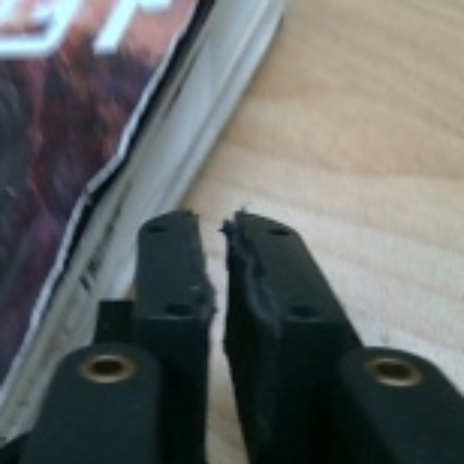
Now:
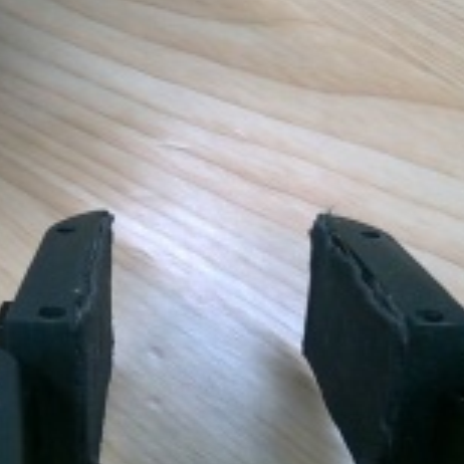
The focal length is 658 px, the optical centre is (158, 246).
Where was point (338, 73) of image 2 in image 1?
[372, 150]
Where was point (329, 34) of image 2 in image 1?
[359, 103]
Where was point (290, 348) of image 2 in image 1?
out of view
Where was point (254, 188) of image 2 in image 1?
hidden
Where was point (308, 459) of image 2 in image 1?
out of view
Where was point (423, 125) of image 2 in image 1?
out of view
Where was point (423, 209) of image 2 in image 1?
out of view
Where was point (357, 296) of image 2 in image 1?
on the gripper
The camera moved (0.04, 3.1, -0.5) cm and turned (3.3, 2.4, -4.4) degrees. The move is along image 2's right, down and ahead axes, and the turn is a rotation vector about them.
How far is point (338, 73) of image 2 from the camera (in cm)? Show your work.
Same point in image 1: (372, 150)
Lens distortion: small
With the camera's turn undone = (372, 150) rotated by (-3.3, -2.4, 4.4) degrees = (346, 205)
Parallax in y = 205 − 73 = 132 px
Pixels from centre = 205 − 246 = -41 px
Depth = (focal length × move down − pixels from centre × move ahead) / parallax = (658 × 3.1 − (-41) × (-0.5)) / 132 = (2039.8 − 20.5) / 132 = 2019.3 / 132 = 15.3 cm
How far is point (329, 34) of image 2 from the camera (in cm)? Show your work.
Same point in image 1: (359, 103)
Lens distortion: small
With the camera's turn undone = (359, 103) rotated by (-3.3, -2.4, 4.4) degrees = (336, 158)
Parallax in y = 158 − 34 = 124 px
Pixels from centre = 158 − 246 = -88 px
Depth = (focal length × move down − pixels from centre × move ahead) / parallax = (658 × 3.1 − (-88) × (-0.5)) / 124 = (2039.8 − 44) / 124 = 1995.8 / 124 = 16.1 cm
